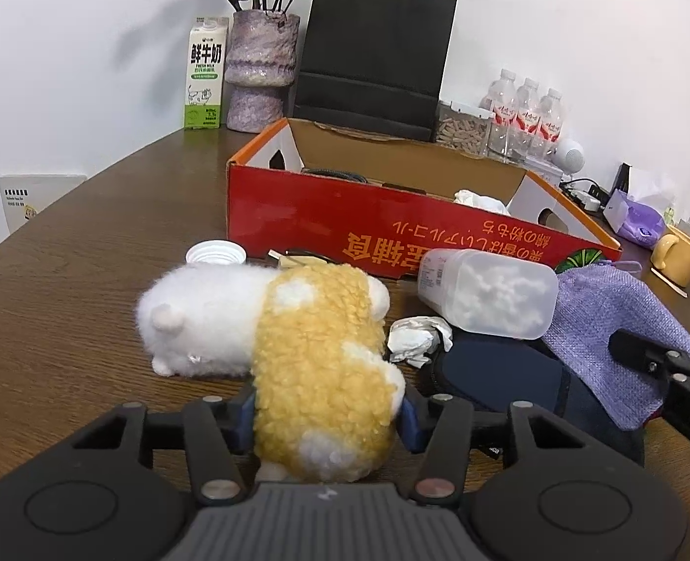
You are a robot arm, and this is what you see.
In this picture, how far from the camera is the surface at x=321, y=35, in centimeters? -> 54.2 centimeters
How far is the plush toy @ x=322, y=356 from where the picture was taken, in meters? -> 0.121 meters
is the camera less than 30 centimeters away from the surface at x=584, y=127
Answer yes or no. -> no
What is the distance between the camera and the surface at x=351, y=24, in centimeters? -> 53.3 centimeters
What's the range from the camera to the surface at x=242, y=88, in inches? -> 23.4 inches
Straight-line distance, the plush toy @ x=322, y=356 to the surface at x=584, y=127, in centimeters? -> 90.5 centimeters
